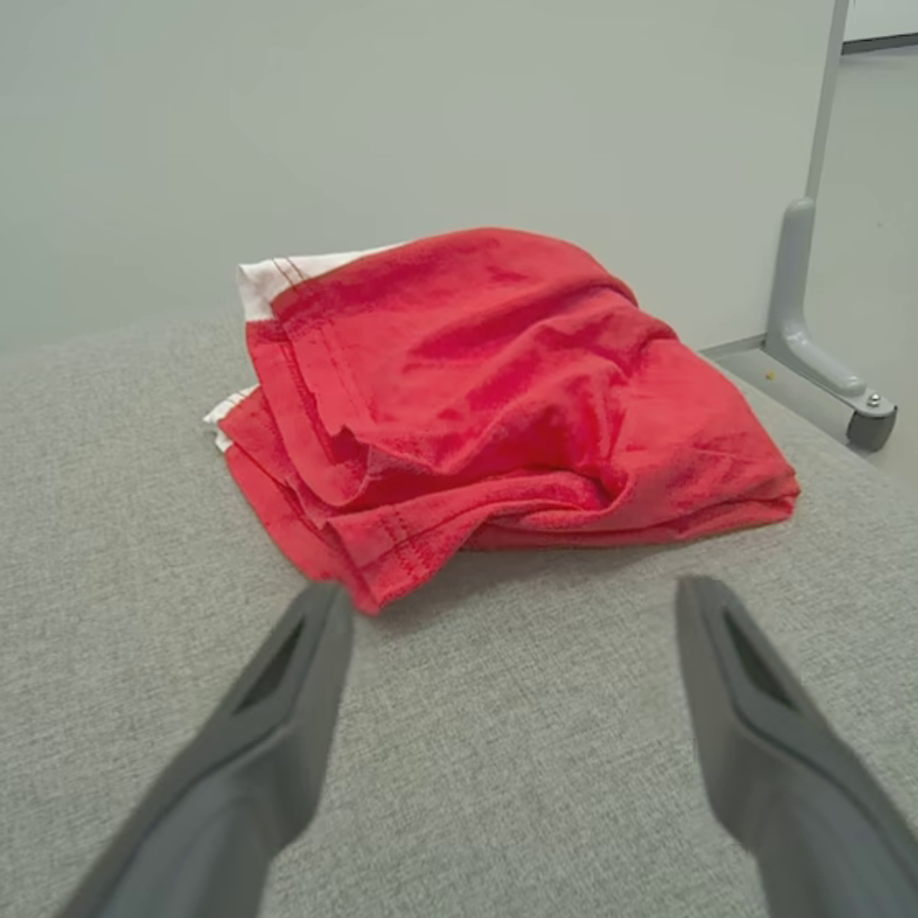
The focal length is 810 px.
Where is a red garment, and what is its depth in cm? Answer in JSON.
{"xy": [480, 411], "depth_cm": 26.1}
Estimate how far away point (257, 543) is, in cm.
27.4
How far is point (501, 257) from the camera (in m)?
0.313
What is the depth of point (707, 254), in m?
0.933
